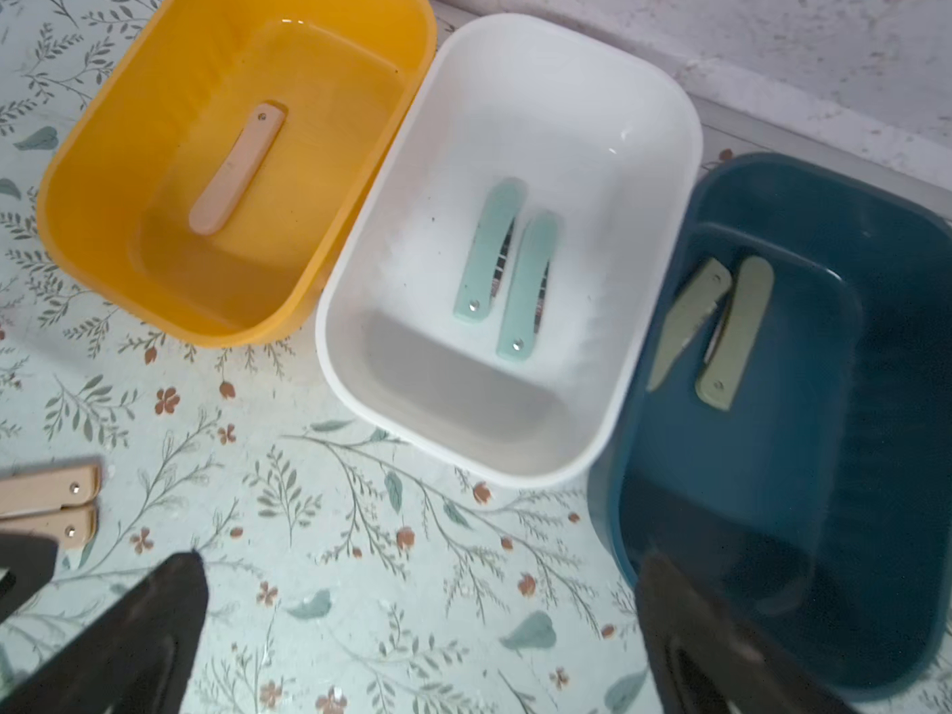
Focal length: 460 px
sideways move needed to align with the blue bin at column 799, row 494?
23.7 cm right
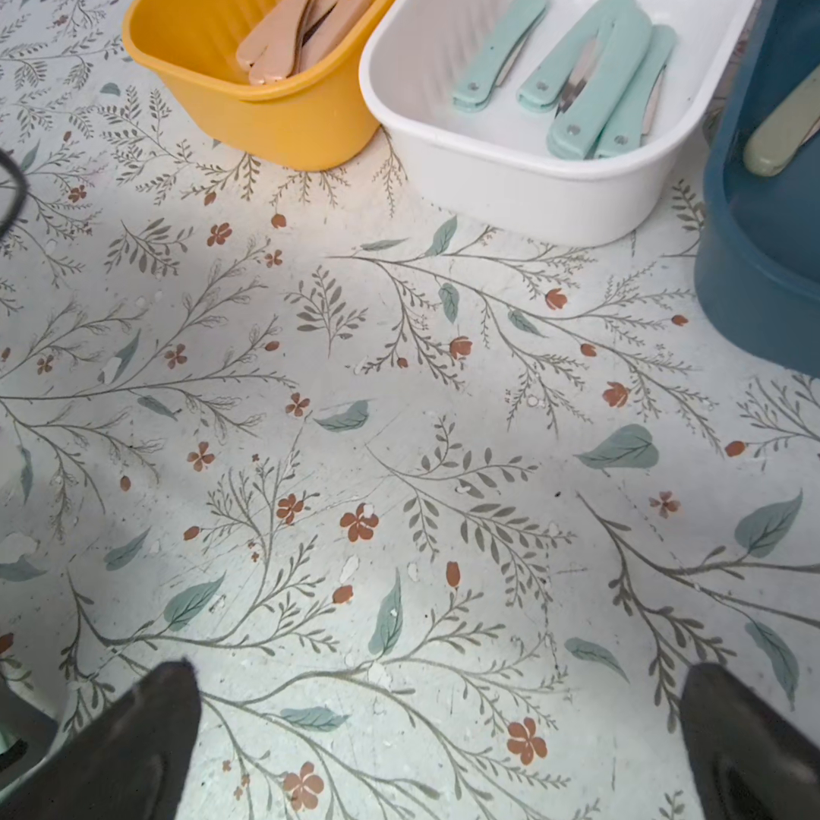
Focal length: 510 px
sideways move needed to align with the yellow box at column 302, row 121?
7.8 cm left
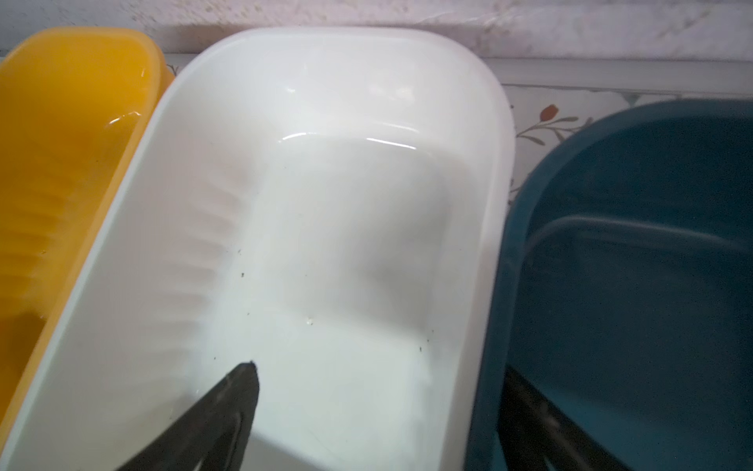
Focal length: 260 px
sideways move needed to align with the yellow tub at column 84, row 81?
22.6 cm left
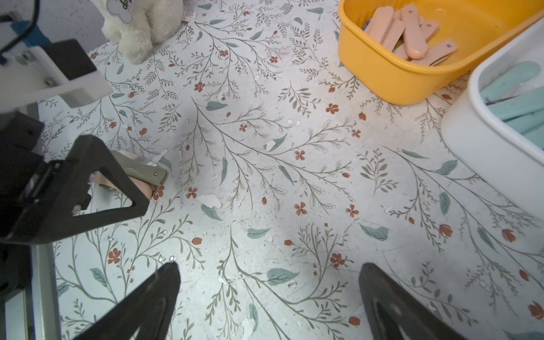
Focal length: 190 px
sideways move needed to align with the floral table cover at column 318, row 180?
5.6 cm right
